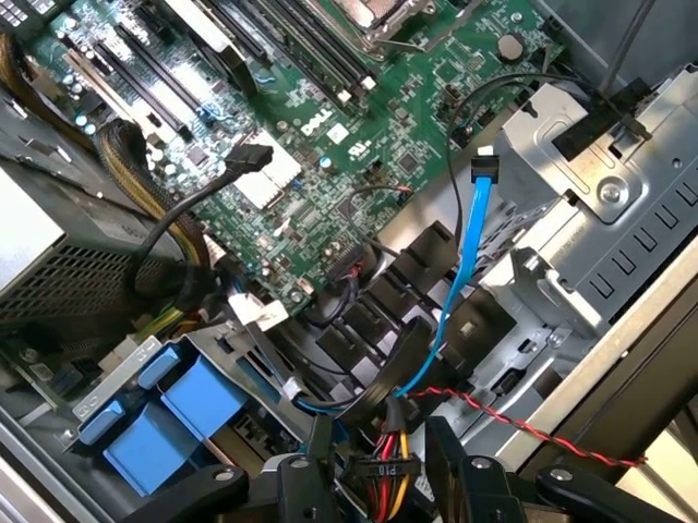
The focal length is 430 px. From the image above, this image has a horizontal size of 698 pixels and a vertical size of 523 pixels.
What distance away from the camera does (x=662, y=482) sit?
35.2cm

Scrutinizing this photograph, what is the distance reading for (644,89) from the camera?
28.0 cm

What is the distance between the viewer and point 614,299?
9.58 inches

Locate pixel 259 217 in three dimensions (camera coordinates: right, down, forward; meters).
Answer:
(-0.067, -0.037, 0.321)

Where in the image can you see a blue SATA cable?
[471, 251]

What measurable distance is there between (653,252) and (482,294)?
0.104 m

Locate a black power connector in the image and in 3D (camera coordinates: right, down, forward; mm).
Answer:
[376, 474], at (10, 72, 149)

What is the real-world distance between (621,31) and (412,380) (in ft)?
0.962

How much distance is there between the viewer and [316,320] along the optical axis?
0.319m

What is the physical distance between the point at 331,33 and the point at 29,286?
0.882 ft

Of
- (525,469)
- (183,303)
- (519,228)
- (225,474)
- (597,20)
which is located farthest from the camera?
(597,20)

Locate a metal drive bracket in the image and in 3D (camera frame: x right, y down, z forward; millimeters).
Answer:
(610,207), at (153, -34, 248)

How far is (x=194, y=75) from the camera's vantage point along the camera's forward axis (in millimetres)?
326

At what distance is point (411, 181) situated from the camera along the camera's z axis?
0.329 metres

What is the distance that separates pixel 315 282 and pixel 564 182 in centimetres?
17.7

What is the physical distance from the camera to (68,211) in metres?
0.190

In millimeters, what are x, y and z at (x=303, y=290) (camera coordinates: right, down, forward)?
(-33, 18, 319)

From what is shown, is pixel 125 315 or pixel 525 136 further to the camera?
pixel 125 315

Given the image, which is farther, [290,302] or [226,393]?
[290,302]

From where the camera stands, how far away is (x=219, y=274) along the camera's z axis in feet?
0.882
